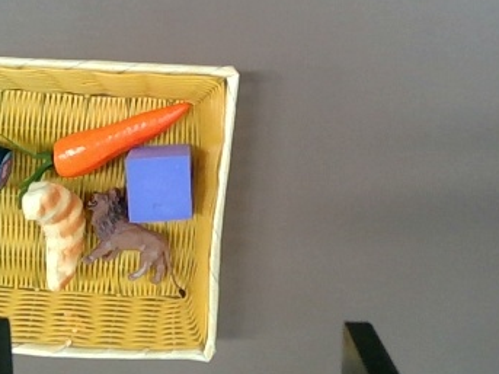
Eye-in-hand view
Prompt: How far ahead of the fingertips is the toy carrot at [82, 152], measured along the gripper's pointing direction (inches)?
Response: Still 15.2 in.

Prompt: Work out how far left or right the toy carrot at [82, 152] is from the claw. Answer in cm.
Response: Just about 12.0 cm left.

